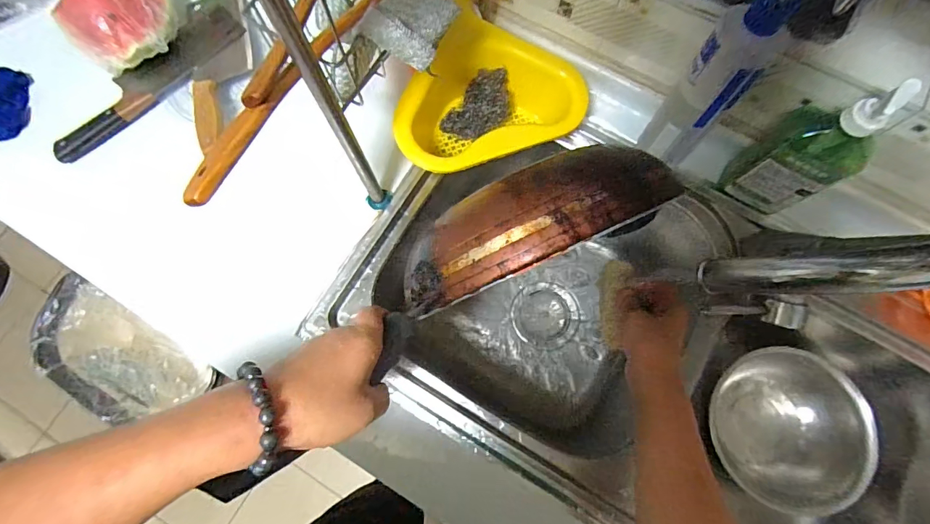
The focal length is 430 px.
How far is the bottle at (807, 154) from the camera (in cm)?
45.0
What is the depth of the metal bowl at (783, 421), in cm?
61.3
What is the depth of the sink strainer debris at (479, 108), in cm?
54.2
